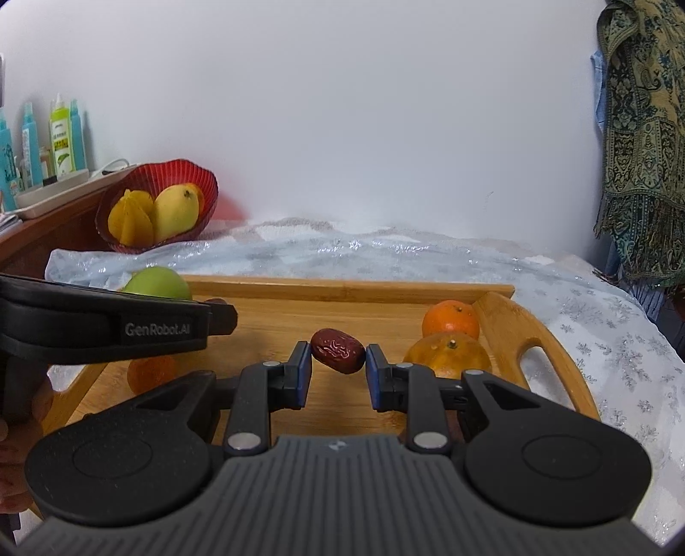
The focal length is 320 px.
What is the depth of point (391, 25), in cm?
40.5
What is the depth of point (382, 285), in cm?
27.7
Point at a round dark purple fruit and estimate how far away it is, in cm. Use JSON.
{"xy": [341, 352], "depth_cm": 14.3}
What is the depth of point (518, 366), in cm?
19.2
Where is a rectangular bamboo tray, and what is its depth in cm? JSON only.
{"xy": [279, 311], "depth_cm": 26.8}
